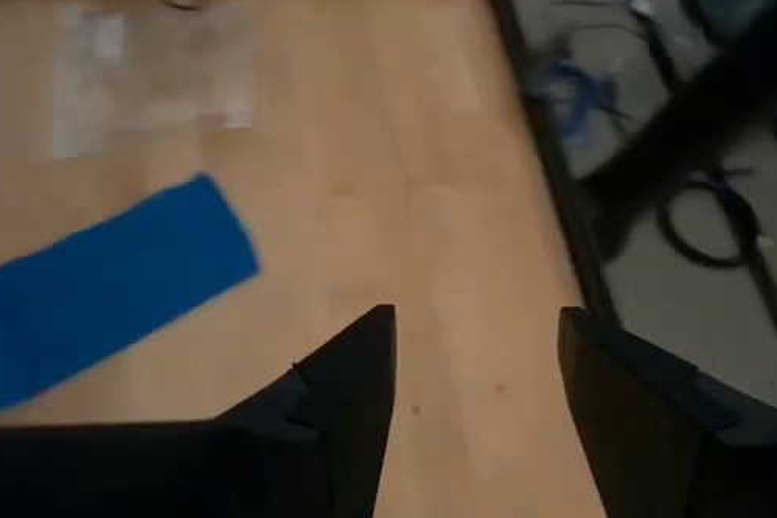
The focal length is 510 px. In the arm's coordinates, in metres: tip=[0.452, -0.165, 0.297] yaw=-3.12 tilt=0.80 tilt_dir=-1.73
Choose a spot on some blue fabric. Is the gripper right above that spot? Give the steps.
Blue fabric: at (55, 310)
Spot straight below the gripper: (372, 428)
Error right in the picture ≈ -0.233 m
Error up in the picture ≈ 0.077 m
Picture right, in the arm's axes = (cos(yaw), sin(yaw)) = (cos(-3.12), sin(-3.12)) = (-1.000, -0.022)
Picture up, in the arm's axes = (-sin(yaw), cos(yaw)) = (0.022, -1.000)
Move = error right × picture right + error up × picture up = -0.233 × (-1.000, -0.022) + 0.077 × (0.022, -1.000) = (0.235, -0.072) m
New position = tip + move = (0.452, -0.165) + (0.235, -0.072) = (0.687, -0.237) m
Length of the move = √(0.235² + (-0.072)²) = 0.246 m
Lined up (within 0.02 m)? 0.246 ≥ 0.02, so no
